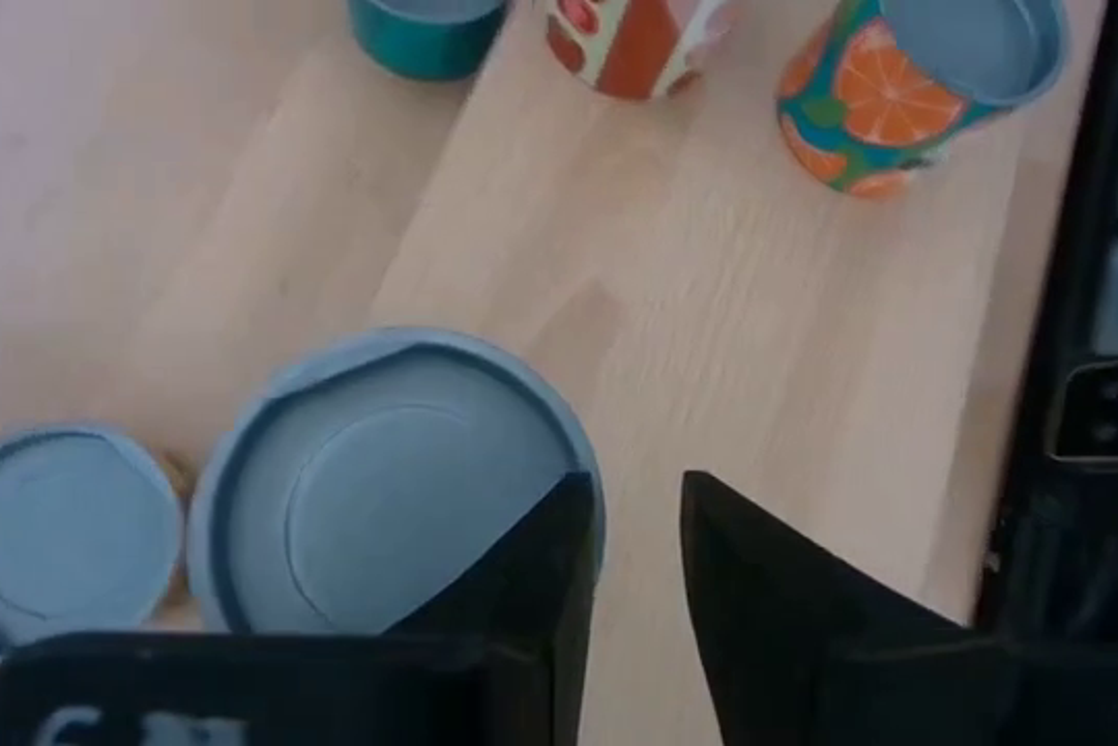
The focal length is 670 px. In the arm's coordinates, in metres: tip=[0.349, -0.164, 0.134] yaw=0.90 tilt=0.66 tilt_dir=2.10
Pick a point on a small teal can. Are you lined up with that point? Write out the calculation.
Small teal can: at (425, 38)
Going straight down, the gripper lands at: (496, 532)
Offset right in the picture ~ -0.037 m
Offset up in the picture ~ 0.170 m
Picture right, in the arm's axes = (cos(yaw), sin(yaw)) = (cos(0.90), sin(0.90)) = (0.622, 0.783)
Picture up, in the arm's axes = (-sin(yaw), cos(yaw)) = (-0.783, 0.622)
Move = offset right * picture right + offset up * picture up = -0.037 * (0.622, 0.783) + 0.170 * (-0.783, 0.622) = (-0.156, 0.077) m
Goal = tip + move = (0.349, -0.164) + (-0.156, 0.077) = (0.193, -0.087) m
Length of the move = sqrt((-0.156)**2 + 0.077**2) = 0.174 m
Lined up (within 0.02 m)? 0.174 >= 0.02, so no
